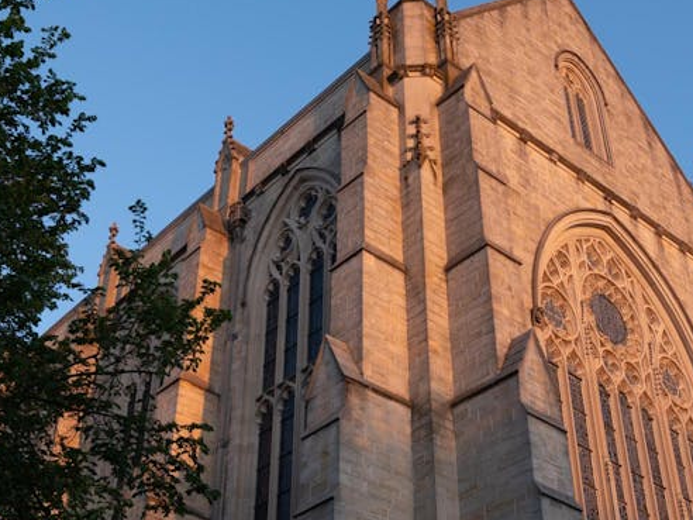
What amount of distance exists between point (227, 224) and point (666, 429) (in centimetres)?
1069

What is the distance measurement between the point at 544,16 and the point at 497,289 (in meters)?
11.5

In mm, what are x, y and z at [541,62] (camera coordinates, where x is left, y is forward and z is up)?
(-4606, 26278, 4656)

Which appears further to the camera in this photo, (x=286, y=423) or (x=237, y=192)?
(x=237, y=192)

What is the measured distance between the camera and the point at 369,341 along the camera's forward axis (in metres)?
17.9

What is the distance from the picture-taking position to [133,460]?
11.0 m

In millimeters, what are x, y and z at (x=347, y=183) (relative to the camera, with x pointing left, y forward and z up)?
(-14, 20598, 1410)

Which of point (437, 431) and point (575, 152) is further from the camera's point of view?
point (575, 152)

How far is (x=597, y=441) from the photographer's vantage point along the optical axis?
20194 mm

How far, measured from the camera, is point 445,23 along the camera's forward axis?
2362cm

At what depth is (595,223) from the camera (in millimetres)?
24115

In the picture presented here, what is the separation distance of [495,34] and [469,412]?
11.0 m

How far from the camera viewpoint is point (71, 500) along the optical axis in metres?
11.1

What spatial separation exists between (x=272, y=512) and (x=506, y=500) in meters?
5.33

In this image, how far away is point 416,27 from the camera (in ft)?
77.3

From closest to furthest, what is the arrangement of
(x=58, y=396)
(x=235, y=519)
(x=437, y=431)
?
(x=58, y=396)
(x=437, y=431)
(x=235, y=519)

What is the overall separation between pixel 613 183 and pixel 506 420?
10720 mm

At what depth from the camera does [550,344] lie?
20.5 metres

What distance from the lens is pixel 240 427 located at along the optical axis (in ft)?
71.4

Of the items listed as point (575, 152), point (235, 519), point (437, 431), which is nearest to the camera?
point (437, 431)

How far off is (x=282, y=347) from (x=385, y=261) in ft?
13.3

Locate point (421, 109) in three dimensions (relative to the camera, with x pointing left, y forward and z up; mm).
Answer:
(-1490, 21964, 2978)

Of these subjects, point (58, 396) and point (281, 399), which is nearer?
point (58, 396)
